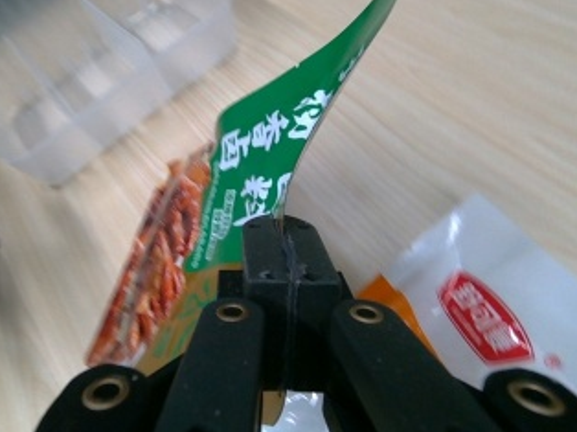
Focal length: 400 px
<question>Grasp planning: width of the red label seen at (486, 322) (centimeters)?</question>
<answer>approximately 2.1 cm</answer>
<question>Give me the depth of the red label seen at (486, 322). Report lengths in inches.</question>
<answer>approximately 6.5 in</answer>
